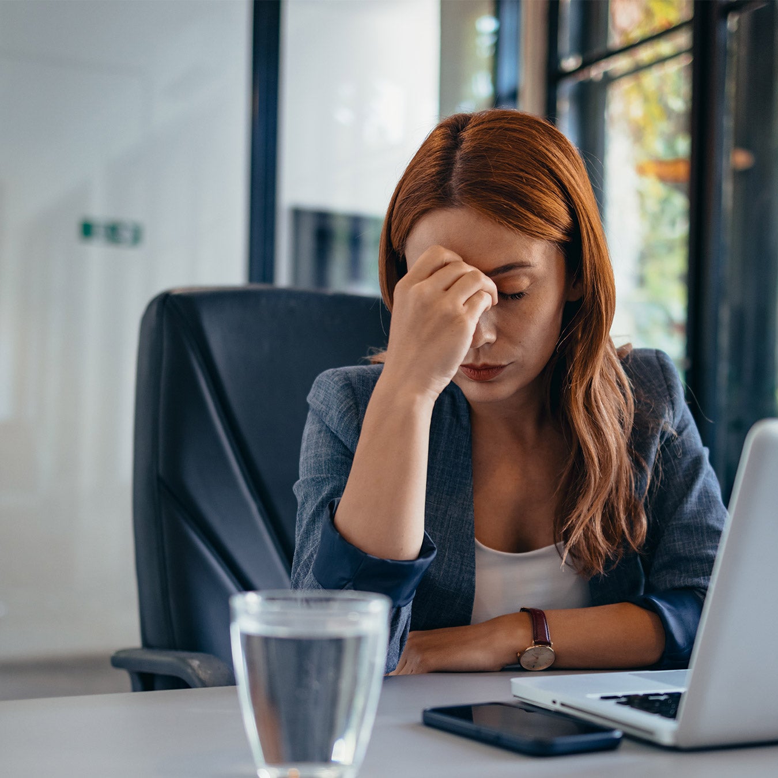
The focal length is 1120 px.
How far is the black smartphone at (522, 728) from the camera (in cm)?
66.8
